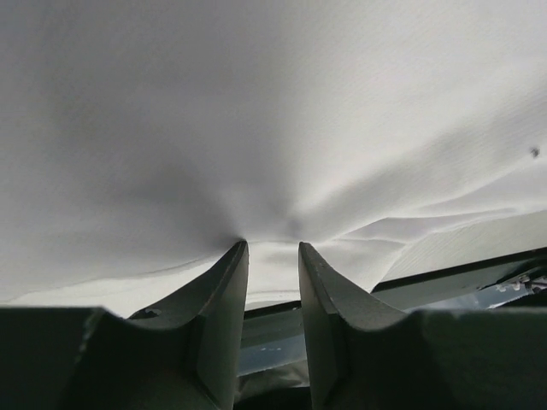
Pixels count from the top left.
0.3 m — is the spot at column 256, row 143 closer than that to the camera? (Y/N) Y
Distance between the spot at column 278, row 132 and the spot at column 261, row 277 please
I need it in meters. A rough figure will do. approximately 0.10 m
Range to the spot at column 226, row 329? I need it in meters. A rough figure will do. approximately 0.08 m
